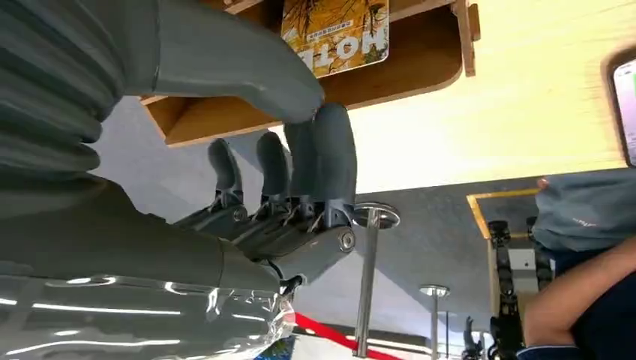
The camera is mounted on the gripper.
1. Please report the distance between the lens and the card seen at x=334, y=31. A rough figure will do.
0.14 metres
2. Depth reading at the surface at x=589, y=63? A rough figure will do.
0.26 metres
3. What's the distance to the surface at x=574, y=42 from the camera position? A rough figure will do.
0.24 metres
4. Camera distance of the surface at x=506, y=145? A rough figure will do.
0.36 metres
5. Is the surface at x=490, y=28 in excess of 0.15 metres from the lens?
Yes
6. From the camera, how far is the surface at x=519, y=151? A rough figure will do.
0.37 metres
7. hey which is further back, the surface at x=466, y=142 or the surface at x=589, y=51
The surface at x=466, y=142
